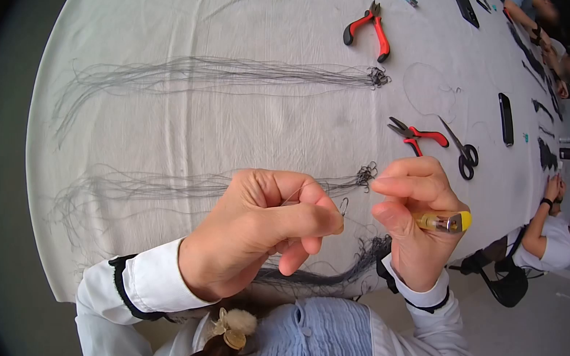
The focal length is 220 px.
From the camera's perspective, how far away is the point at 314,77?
0.821 ft

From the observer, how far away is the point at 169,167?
227 mm

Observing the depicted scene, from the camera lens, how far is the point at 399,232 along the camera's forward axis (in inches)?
4.97

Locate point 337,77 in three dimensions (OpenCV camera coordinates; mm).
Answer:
(63, -128, 255)

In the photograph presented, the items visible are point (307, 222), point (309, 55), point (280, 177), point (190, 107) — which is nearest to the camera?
point (307, 222)

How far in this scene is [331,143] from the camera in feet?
0.853

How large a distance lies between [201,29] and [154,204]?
217 millimetres

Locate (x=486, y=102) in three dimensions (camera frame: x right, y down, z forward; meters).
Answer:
(0.444, -0.184, 0.325)

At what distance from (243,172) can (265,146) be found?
10.4 cm

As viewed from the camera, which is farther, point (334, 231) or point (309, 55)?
point (309, 55)

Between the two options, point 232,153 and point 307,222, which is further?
point 232,153

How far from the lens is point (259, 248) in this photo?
11.1 cm

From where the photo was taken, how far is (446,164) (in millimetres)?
302

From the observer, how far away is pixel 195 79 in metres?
0.224

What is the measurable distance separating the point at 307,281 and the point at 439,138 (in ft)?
0.942

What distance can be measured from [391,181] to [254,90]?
0.611ft

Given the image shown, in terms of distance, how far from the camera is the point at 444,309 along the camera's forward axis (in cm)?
19.3

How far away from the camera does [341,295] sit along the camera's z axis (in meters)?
0.276

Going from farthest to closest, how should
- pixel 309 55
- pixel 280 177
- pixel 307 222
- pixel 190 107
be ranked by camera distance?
pixel 309 55 > pixel 190 107 > pixel 280 177 > pixel 307 222

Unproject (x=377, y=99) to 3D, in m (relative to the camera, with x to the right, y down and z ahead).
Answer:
(0.121, -0.107, 0.267)

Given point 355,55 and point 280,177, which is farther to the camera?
point 355,55

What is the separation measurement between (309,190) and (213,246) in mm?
69

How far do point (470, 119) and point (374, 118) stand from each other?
9.73 inches
